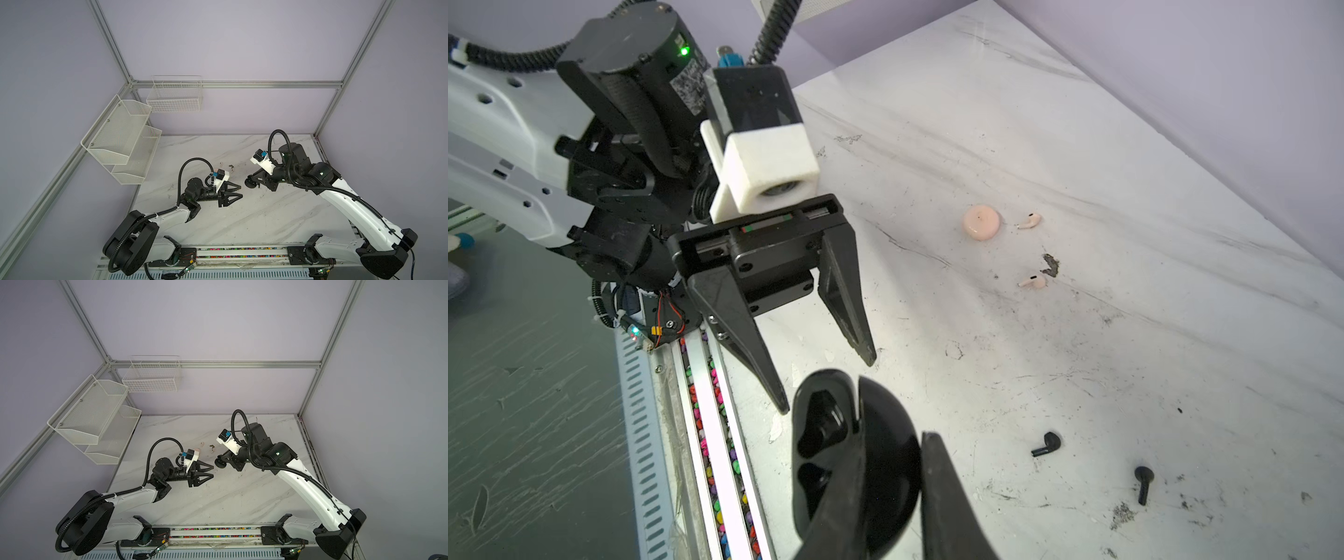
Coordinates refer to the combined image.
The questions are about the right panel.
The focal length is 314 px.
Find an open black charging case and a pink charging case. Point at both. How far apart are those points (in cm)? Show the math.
Open black charging case: at (874, 461), depth ≈ 8.6 cm
Pink charging case: at (981, 222), depth ≈ 42.9 cm
Difference across the image ≈ 17.2 cm
Depth difference = 42.9 - 8.6 = 34.3 cm
Straight-line distance = sqrt(difference across the image^2 + depth difference^2) = sqrt(17.2^2 + 34.3^2) = 38.4 cm
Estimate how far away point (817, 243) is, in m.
0.197
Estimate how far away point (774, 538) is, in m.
0.329
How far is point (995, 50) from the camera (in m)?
0.593
